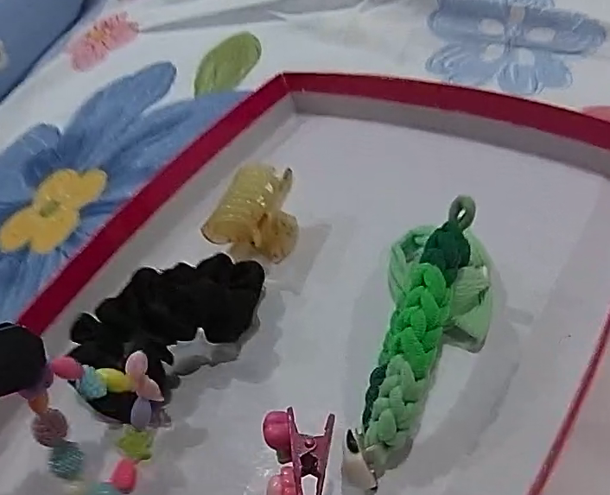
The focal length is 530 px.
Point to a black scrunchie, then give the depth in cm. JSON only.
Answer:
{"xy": [171, 312], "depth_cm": 18.9}

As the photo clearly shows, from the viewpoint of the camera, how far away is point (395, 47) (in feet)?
1.091

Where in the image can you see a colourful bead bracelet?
(94, 441)

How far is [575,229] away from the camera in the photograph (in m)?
0.197

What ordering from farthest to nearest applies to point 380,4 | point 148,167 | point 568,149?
point 380,4
point 148,167
point 568,149

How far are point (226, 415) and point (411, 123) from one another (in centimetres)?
17.6

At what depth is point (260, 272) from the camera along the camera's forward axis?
0.681ft

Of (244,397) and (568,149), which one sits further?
(568,149)

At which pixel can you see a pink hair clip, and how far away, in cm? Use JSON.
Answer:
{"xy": [295, 476], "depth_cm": 11.8}

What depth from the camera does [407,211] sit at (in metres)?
0.228

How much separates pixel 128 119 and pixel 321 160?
6.50 inches

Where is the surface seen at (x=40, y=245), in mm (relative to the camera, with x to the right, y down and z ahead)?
(-160, -9, 298)

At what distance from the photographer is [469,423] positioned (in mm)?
151

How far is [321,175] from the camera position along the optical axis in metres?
0.263

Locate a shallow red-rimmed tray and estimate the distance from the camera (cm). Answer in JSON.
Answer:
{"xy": [534, 276], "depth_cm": 18.6}

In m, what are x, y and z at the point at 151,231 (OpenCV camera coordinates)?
(-0.075, -0.010, 0.258)

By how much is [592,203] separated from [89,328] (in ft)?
0.715

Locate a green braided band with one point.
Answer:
(412, 338)

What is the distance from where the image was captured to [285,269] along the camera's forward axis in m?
0.223

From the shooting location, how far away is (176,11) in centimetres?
44.3

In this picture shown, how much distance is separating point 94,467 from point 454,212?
0.157m

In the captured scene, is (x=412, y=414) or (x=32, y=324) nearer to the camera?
(x=412, y=414)
